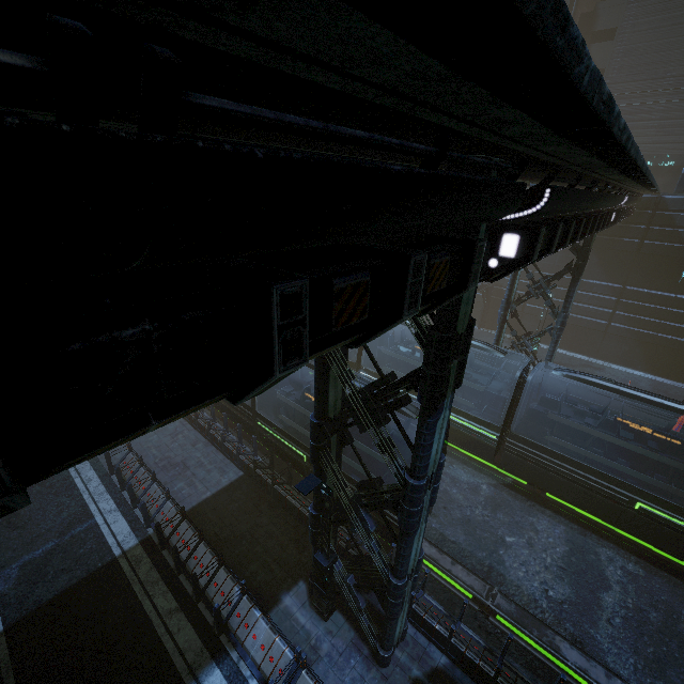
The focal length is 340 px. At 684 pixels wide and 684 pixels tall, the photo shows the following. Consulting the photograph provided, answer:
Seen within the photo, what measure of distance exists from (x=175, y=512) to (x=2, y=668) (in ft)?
16.4

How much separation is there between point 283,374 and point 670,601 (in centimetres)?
1792

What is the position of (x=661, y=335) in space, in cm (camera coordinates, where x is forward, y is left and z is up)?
(2405, -2243, 49)

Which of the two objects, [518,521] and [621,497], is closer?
[621,497]

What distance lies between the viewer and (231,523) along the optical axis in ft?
41.9

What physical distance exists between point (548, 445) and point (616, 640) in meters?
6.39

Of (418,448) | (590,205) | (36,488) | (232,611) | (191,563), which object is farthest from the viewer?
(36,488)

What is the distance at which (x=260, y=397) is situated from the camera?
15.5 m

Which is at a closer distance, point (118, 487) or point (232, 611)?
point (232, 611)

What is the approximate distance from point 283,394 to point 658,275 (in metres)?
26.5

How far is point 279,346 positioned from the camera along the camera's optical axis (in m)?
1.85

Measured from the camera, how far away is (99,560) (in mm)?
11336

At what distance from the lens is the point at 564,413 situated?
546 inches

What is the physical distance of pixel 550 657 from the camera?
33.4 ft

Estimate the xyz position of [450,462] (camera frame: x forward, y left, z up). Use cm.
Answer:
(1766, -560, -621)

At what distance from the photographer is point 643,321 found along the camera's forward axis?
80.1 ft

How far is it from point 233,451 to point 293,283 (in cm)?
1501

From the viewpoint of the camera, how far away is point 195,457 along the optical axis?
15672 mm

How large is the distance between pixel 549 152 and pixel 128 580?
15.0 meters

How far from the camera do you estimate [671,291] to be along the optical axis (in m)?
23.2

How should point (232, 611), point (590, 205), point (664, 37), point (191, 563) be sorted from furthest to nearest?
point (664, 37) → point (191, 563) → point (232, 611) → point (590, 205)

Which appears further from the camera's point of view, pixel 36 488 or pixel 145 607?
pixel 36 488

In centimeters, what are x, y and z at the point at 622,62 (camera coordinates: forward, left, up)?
(2906, -2384, 2375)
